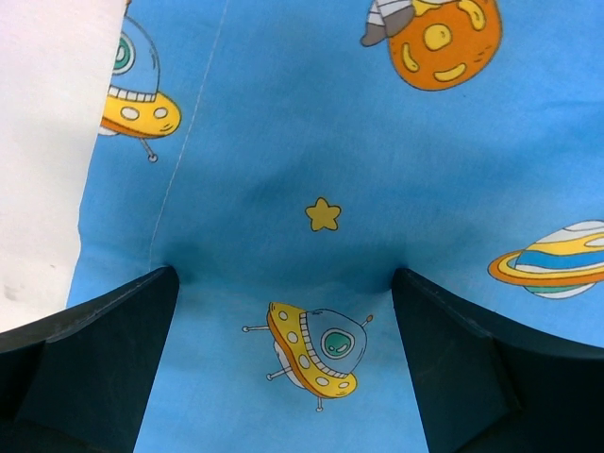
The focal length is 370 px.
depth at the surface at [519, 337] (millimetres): 77
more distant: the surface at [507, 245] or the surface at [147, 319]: surface at [507, 245]
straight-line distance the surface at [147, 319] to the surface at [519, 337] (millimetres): 105
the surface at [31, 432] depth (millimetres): 70
